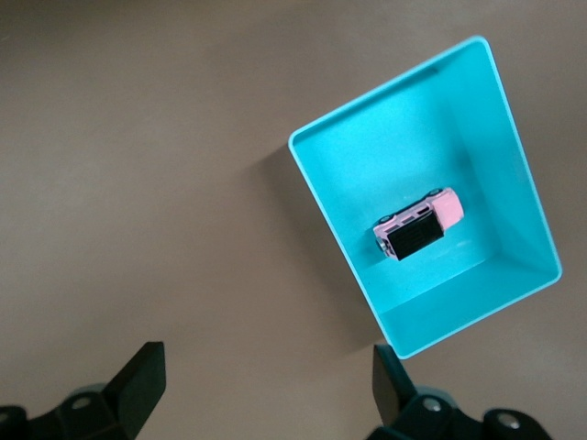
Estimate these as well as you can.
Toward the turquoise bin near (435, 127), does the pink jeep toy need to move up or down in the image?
up
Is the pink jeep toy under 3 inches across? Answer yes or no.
yes
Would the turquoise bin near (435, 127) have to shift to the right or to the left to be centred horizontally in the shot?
left
